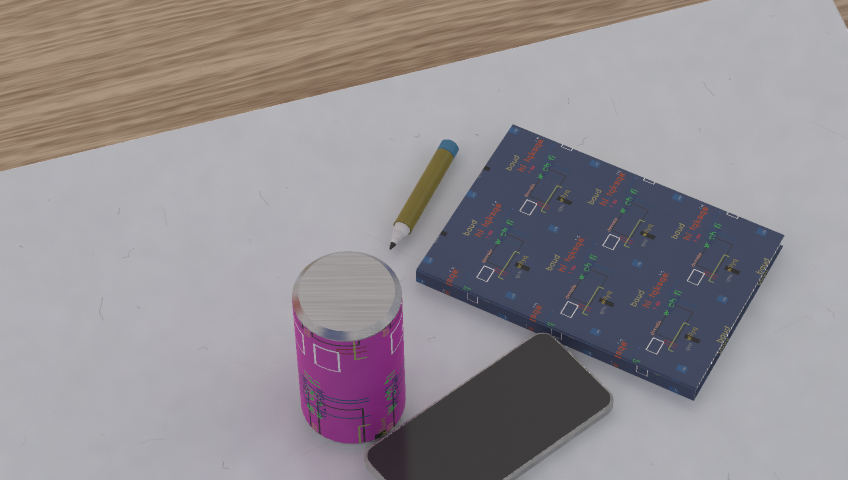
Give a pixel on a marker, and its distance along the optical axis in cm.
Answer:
(424, 190), 195.5 cm

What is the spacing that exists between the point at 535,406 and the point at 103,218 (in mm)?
323

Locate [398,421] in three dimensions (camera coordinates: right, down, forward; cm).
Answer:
(-1.6, 11.4, 185.8)

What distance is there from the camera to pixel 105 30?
3098mm

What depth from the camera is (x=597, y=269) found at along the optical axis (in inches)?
75.40

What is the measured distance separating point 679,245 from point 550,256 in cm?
8.4

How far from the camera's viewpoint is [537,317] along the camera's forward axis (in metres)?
1.893

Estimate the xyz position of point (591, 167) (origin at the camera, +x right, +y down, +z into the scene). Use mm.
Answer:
(111, -48, 1965)

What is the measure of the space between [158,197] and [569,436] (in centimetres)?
33.1

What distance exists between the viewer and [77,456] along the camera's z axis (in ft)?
6.073

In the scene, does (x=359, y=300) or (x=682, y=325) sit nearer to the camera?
(x=359, y=300)

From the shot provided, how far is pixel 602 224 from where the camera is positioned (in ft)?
6.354

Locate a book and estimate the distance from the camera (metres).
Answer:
(601, 260), 1.919 metres

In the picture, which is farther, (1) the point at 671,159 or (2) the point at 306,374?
(1) the point at 671,159

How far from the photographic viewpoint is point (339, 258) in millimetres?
1788

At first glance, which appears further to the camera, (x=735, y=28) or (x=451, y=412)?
(x=735, y=28)

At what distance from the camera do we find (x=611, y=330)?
1887mm

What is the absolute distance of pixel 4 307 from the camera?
6.298 feet

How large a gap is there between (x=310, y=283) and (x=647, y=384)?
241 mm
